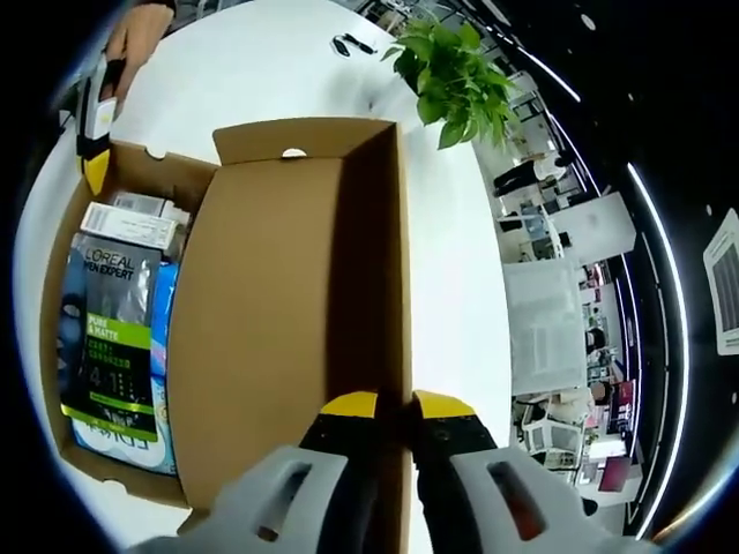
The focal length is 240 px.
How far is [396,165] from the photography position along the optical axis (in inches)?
5.49

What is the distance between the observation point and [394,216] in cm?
13.6

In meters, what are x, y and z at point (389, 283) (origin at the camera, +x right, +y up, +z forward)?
(0.003, -0.002, 0.133)

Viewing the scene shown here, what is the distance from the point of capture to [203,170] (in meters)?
0.159

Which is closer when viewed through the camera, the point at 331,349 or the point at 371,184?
the point at 331,349

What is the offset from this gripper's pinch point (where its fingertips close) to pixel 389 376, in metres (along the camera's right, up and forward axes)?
(-0.008, 0.006, -0.011)

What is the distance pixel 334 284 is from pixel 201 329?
9.5 cm

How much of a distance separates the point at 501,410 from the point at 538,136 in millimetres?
6570

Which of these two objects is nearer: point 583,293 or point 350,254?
point 350,254

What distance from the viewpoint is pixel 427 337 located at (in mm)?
427

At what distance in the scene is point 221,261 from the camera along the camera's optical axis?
13.8cm

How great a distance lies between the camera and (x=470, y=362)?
1.655ft

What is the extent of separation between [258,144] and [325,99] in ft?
1.203

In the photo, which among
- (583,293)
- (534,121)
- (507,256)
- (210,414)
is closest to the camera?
(210,414)

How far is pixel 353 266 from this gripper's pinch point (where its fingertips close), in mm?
74

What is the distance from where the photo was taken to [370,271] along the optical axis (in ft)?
0.491

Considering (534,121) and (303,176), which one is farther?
(534,121)

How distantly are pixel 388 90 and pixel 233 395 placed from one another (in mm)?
626

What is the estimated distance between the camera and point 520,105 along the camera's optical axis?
15.125 ft

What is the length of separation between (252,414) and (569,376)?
2.892ft

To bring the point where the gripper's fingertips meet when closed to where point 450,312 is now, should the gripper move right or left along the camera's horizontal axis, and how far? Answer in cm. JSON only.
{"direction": "right", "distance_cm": 12.8}

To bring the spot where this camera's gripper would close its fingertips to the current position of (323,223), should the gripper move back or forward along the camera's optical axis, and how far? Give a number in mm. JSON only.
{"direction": "forward", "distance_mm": 29}

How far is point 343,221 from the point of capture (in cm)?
15.9

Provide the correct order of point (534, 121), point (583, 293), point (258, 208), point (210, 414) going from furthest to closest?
point (534, 121)
point (583, 293)
point (258, 208)
point (210, 414)

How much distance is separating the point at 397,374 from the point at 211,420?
123 mm

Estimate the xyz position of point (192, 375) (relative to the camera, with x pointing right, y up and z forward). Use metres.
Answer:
(-0.124, -0.062, 0.112)

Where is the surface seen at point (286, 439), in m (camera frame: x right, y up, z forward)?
(-0.055, -0.091, 0.109)
